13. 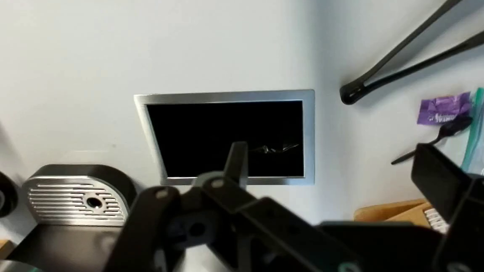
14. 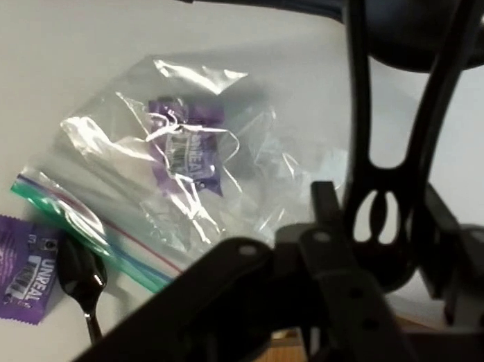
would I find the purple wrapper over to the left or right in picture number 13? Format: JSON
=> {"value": "right"}
